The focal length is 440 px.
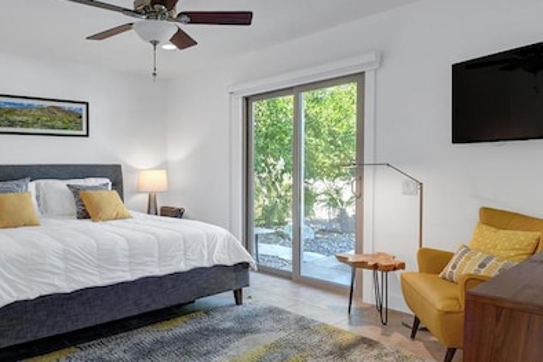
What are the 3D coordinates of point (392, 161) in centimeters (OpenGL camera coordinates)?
(100, 16, -391)

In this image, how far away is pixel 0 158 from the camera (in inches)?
178

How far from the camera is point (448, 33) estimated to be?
3542 millimetres

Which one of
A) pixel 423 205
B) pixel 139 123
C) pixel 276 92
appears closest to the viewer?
pixel 423 205

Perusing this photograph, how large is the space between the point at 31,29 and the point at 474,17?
369cm

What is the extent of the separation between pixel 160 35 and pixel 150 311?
2.12m

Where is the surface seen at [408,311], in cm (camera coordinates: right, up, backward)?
(111, -108, -382)

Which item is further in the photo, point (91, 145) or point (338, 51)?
point (91, 145)

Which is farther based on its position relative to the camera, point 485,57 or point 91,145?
point 91,145

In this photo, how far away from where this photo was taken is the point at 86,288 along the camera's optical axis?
278cm

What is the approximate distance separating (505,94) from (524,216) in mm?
809

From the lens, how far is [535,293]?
121 centimetres

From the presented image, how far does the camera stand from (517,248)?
280 cm

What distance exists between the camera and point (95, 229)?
3.38m

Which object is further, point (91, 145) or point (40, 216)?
point (91, 145)

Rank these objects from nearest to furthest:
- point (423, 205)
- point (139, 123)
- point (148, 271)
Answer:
point (148, 271) → point (423, 205) → point (139, 123)

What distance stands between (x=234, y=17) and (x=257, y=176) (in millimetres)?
2565

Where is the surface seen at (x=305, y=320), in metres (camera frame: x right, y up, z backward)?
(0.25, -1.10, -3.53)

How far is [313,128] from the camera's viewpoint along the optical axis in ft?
15.0

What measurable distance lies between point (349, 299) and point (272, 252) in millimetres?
1257

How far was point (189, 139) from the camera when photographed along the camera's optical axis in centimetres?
578

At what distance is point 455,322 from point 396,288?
134cm

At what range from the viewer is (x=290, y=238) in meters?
4.83
